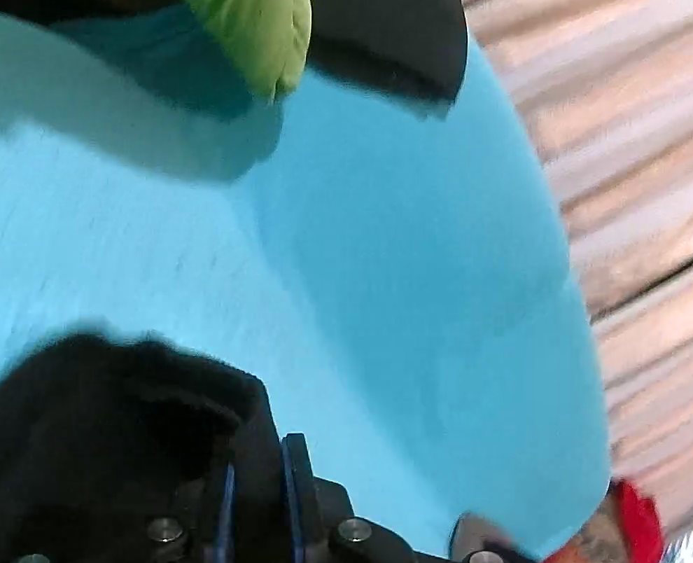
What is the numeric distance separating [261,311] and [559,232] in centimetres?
55.9

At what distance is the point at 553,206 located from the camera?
0.709 m

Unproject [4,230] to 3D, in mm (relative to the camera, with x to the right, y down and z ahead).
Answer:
(-174, -33, 173)

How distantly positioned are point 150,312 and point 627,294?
3.551ft

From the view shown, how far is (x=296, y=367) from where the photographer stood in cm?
48.9

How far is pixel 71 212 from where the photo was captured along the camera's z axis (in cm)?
23.7

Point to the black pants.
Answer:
[55,470]

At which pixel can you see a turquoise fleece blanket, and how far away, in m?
(350, 240), 0.626 m

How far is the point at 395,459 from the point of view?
726 millimetres

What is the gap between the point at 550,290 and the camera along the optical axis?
0.736 m

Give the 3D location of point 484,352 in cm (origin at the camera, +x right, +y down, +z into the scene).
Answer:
(24.8, 11.8, 73.5)

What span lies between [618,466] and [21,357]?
1589mm

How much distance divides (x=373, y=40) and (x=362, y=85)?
73 mm

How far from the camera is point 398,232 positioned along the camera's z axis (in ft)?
2.098

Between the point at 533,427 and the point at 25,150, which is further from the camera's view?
the point at 533,427

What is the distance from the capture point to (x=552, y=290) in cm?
73.8

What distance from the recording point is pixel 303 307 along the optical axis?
24.47 inches

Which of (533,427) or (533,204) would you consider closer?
(533,204)

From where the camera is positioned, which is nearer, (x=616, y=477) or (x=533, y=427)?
(x=533, y=427)
